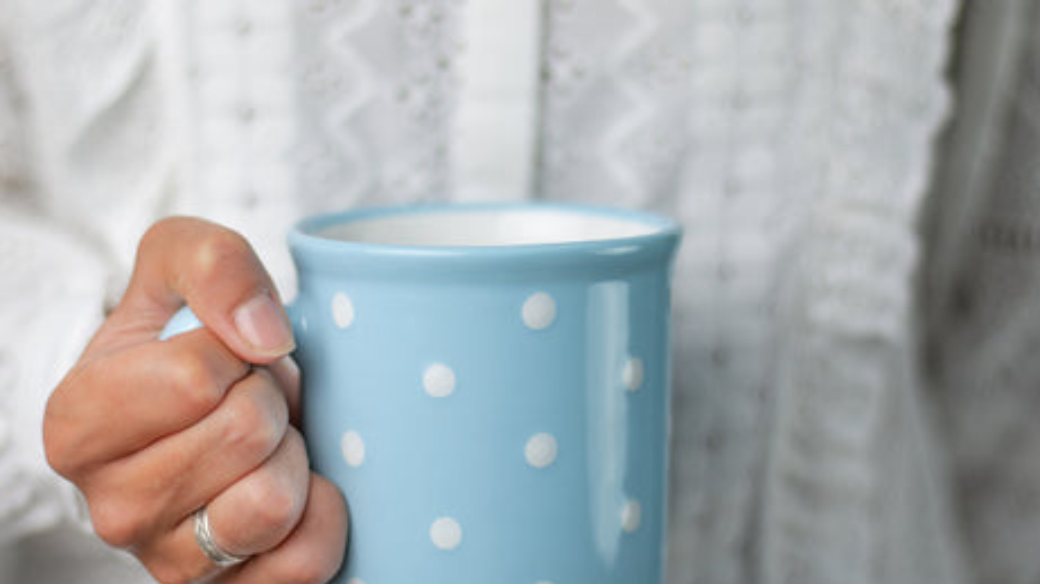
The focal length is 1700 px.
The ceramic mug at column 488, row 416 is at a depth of 40.9 cm.
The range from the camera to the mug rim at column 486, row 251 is 39.6 cm.
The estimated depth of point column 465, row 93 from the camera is 51.9 cm.
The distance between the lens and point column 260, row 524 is 41.6 cm.
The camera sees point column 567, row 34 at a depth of 52.5 cm.
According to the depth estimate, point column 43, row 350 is 50.6 cm from the camera.
